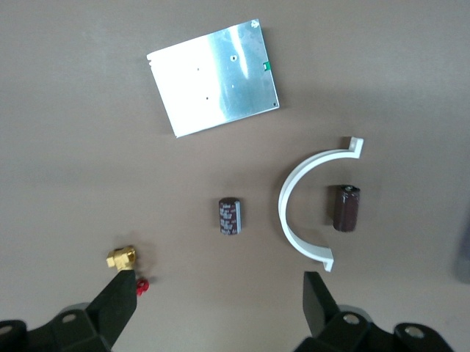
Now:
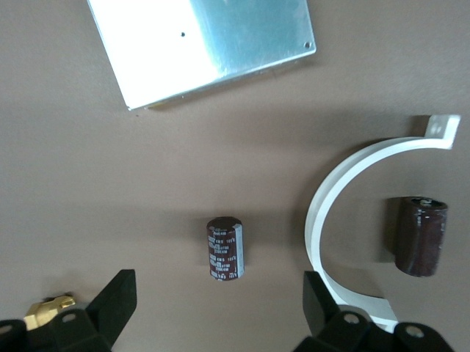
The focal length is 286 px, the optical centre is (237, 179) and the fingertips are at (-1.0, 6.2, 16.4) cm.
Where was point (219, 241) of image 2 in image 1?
[226, 211]
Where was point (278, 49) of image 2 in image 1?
[258, 106]
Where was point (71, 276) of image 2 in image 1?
[132, 235]
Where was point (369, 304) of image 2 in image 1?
[319, 252]
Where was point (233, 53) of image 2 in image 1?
[234, 108]
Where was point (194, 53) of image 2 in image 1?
[213, 108]
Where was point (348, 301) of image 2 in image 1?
[307, 249]
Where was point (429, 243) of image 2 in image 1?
[350, 213]
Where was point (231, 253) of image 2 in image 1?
[233, 218]
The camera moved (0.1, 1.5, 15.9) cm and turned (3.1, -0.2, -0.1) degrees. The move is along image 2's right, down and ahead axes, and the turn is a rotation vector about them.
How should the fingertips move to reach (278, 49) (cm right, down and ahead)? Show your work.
Same point in image 1: (258, 106)
Lens distortion: small
With the camera's turn undone = (258, 106) rotated by (-3.1, 0.2, 0.1) degrees = (259, 122)
Shift in y = 122 − 49 = 73 px
Pixels from centre = 122 − 179 = -57 px
Depth = (focal length × move down − pixels from centre × move ahead) / shift = (286 × 1.5 − (-57) × 15.9) / 73 = (429 − (-906.3)) / 73 = 1335.3 / 73 = 18.3 cm
Right of the camera = (x − centre x) × depth / focal length = (278 − 237) × 18.3 / 286 = 2.6 cm
Down from the camera = (y − centre y) × depth / focal length = (49 − 179) × 18.3 / 286 = -8.3 cm
Offset = (right, down, depth) − fingertips = (2.6, -8.3, 18.3) − (-1.0, 6.2, 16.4) = (3.6, -14.5, 1.9) cm
Between the fingers? no
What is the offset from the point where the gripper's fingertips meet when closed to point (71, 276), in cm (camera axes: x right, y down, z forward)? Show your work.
Same point in image 1: (132, 235)
Lens distortion: small
With the camera's turn undone = (132, 235) rotated by (-3.1, 0.2, 0.1) degrees = (132, 251)
Shift in x = 132 − 71 = 61 px
Pixels from centre = 132 − 237 = -105 px
Depth = (focal length × move right − pixels from centre × move ahead) / shift = (286 × 0.1 − (-105) × 15.9) / 61 = (28.6 − (-1669.5)) / 61 = 1698.1 / 61 = 27.8 cm
Right of the camera ≈ -16.3 cm
Down from the camera ≈ 9.7 cm
Offset = (right, down, depth) − fingertips = (-16.3, 9.7, 27.8) − (-1.0, 6.2, 16.4) = (-15.3, 3.5, 11.4) cm
Between the fingers? no
